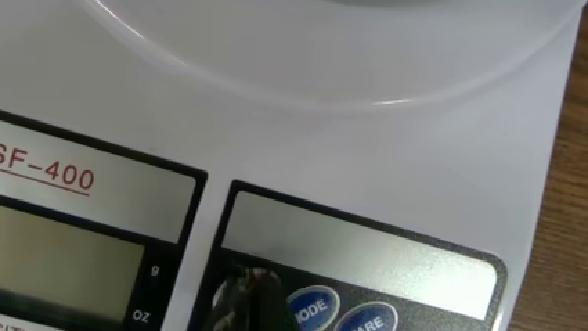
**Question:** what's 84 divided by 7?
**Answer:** It's 12.

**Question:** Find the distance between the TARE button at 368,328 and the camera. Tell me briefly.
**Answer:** It's about 0.108 m away.

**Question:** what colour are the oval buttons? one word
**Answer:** Blue

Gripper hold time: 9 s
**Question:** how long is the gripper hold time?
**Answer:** The gripper hold time is 9 s.

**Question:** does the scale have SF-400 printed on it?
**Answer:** Yes, in red.

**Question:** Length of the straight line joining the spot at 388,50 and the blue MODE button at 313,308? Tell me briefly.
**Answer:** 0.061 m

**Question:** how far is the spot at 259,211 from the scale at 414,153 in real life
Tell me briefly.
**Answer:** My estimate is 0.039 m.

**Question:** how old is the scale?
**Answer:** Can't tell the scale's age from a photo.

